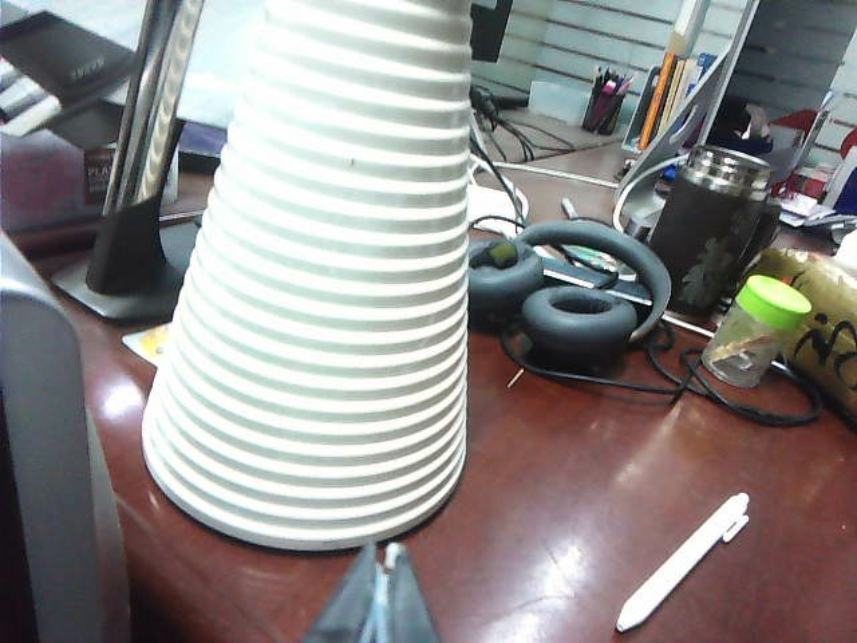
Q: Is it a move to the right to line the TCP up with the white pen?
[A] No
[B] Yes
A: [B]
Q: Which way must you shift to be aligned with the tall white ribbed cone: left or right?
[A] left
[B] right
A: [A]
Q: If the end effector travels 19cm straight along where it's pointed, does it stop short of the tall white ribbed cone?
[A] Yes
[B] No
A: [B]
